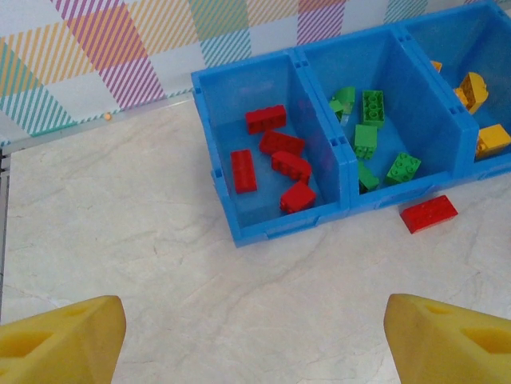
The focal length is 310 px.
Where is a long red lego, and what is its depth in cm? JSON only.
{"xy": [270, 118], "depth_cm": 49.7}
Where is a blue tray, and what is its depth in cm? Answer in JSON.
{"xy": [428, 126], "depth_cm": 42.7}
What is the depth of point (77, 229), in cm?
47.3
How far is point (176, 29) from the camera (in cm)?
49.1
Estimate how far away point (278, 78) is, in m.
0.473
